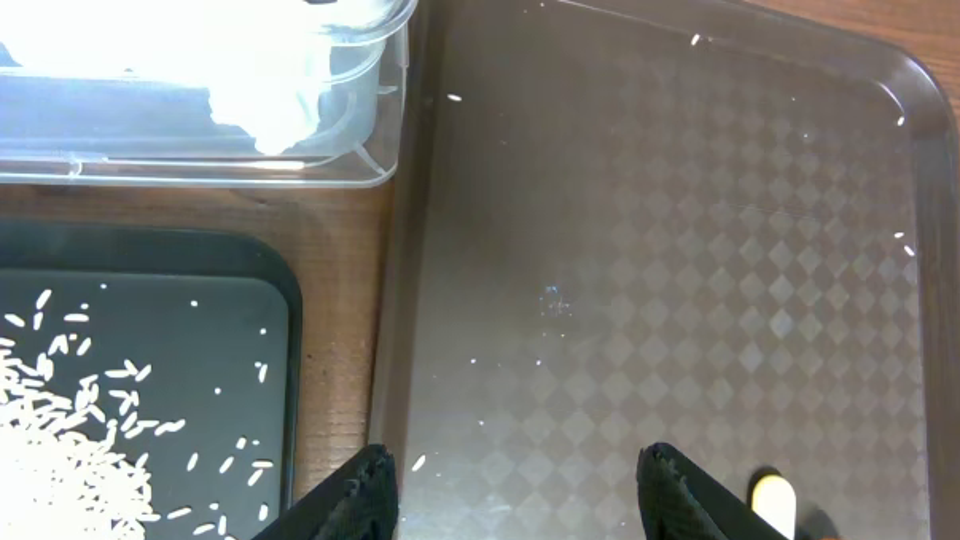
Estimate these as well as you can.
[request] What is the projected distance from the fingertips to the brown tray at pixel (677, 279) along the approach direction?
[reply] Approximately 154mm
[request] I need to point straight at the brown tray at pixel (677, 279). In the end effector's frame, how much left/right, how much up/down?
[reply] Right: 79mm and down: 34mm
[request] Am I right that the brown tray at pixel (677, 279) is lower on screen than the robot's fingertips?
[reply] No
